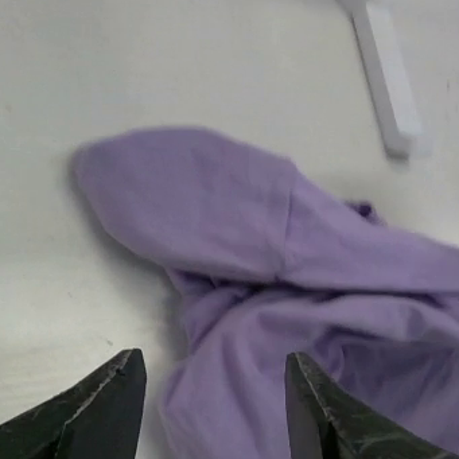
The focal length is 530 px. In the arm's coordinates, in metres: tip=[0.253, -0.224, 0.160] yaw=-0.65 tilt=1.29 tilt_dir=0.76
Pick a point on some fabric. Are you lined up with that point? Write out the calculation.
Fabric: pixel (279, 269)
Going straight down, the gripper lands at: (82, 424)
Gap right in the picture ≈ 0.080 m
Gap up in the picture ≈ 0.078 m
Picture right, in the arm's axes = (cos(yaw), sin(yaw)) = (cos(-0.65), sin(-0.65)) = (0.796, -0.605)
Picture up, in the arm's axes = (-sin(yaw), cos(yaw)) = (0.605, 0.796)
Move = gap right × picture right + gap up × picture up = 0.080 × (0.796, -0.605) + 0.078 × (0.605, 0.796) = (0.111, 0.014) m
Goal = tip + move = (0.253, -0.224) + (0.111, 0.014) = (0.364, -0.210) m
Distance to move = √(0.111² + 0.014²) = 0.112 m
Lined up (within 0.02 m)? 0.112 ≥ 0.02, so no
